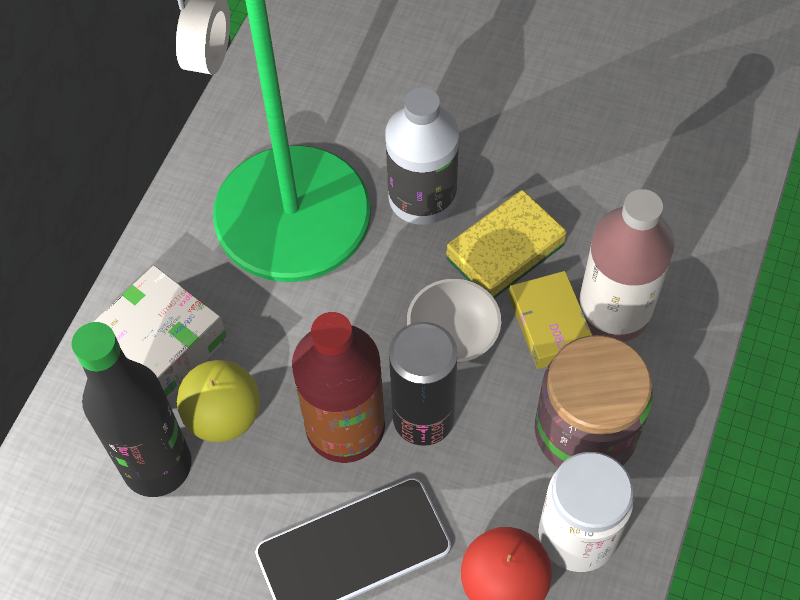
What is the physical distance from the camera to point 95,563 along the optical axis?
1.029m

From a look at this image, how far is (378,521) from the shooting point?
103.4 centimetres

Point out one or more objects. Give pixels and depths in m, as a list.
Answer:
- jar [593, 400]: 0.979 m
- box [164, 327]: 1.083 m

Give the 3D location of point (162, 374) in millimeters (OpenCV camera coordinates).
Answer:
(-201, 63, 1063)

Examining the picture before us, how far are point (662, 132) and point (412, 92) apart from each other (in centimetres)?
28.9

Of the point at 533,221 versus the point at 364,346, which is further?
the point at 533,221

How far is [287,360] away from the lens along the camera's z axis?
43.90 inches

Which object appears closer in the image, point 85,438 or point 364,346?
point 364,346

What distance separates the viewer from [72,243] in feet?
5.173

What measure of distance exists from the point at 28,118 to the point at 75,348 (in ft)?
1.952

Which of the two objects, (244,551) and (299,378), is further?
(244,551)

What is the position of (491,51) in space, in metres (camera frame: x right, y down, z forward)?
(0.093, -0.253, 1.279)

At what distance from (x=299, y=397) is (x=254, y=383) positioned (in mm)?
76

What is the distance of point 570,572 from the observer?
1.018 metres

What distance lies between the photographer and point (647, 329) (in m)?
1.123

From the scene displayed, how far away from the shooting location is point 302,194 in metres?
1.183

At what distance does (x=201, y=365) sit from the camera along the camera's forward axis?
1.054 metres

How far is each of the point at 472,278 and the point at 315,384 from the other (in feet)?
0.786
